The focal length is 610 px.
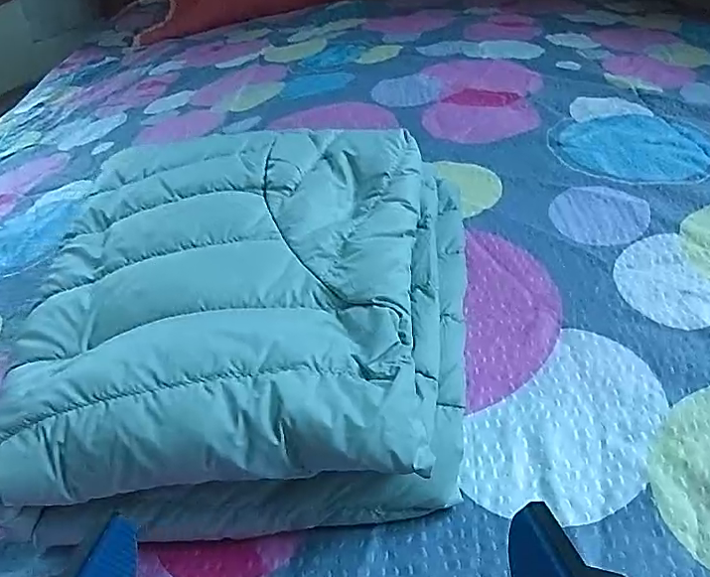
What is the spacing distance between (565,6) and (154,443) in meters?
1.073

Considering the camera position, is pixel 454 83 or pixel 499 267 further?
pixel 454 83

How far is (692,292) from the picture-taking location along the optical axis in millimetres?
330

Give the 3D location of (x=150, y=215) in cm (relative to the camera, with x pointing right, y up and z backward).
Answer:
(-11.4, 4.3, -33.0)

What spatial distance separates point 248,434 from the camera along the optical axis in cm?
20.9

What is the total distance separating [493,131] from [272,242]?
1.076 feet

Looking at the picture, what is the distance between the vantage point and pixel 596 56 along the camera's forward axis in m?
0.709

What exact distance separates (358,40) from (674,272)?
0.700 m

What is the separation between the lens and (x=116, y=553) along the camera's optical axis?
99 millimetres

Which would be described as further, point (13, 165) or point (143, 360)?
point (13, 165)

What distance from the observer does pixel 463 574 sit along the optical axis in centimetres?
22.3

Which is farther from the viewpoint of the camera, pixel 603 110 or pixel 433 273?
pixel 603 110

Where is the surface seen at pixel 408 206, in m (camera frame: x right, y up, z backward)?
(0.028, 0.044, -0.321)

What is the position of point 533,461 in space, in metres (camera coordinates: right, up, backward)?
(0.083, -0.077, -0.262)

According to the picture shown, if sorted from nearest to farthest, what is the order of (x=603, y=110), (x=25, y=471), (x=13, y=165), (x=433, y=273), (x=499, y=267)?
1. (x=25, y=471)
2. (x=433, y=273)
3. (x=499, y=267)
4. (x=603, y=110)
5. (x=13, y=165)

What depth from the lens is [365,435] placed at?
208 millimetres

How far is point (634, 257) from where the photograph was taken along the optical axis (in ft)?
1.201

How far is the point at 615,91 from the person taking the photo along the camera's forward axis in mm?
596

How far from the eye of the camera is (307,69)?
0.811m

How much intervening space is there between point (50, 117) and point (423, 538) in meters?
1.005

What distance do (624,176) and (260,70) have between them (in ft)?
1.944

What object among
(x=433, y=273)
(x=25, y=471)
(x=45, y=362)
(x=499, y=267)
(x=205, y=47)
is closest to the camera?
(x=25, y=471)

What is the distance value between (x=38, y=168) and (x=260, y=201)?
0.559 metres
